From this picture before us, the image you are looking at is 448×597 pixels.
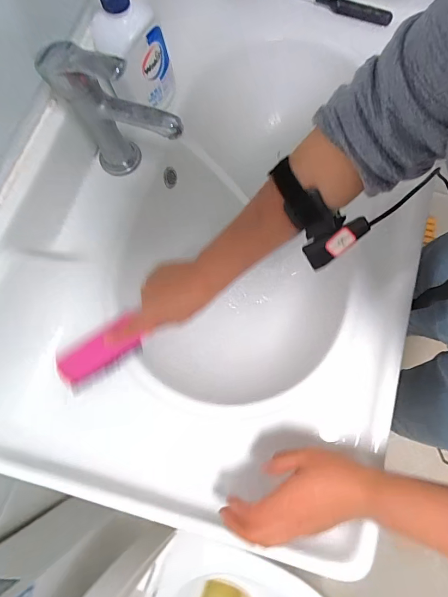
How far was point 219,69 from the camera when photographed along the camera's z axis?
1.910 ft

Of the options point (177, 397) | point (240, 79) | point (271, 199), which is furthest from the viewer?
point (240, 79)

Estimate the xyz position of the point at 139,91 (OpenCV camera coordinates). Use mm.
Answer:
(-110, -278, 500)

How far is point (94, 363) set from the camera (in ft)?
1.53

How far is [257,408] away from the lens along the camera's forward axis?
1.486 ft

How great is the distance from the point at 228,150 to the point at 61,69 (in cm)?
30.9

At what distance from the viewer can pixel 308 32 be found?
57.2cm

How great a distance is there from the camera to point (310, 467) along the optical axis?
348 millimetres

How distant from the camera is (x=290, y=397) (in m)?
0.45

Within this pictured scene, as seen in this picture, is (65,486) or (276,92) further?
(276,92)

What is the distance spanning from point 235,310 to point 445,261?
31.2cm

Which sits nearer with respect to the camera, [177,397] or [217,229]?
[177,397]

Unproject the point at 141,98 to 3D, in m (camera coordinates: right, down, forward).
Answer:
(-0.109, -0.274, 0.510)

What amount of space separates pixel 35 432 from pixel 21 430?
0.01 meters

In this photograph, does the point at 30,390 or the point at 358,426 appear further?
the point at 30,390

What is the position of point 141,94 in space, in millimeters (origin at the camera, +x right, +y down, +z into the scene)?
(-108, -277, 504)

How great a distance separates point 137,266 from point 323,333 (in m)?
0.29

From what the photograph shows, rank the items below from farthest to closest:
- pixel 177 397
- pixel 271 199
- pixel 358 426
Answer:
pixel 177 397, pixel 358 426, pixel 271 199

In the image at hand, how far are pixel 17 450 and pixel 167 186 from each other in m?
0.38

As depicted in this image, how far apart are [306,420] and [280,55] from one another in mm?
563

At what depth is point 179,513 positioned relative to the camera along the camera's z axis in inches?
16.08

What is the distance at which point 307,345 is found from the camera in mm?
545

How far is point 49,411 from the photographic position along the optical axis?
0.47m
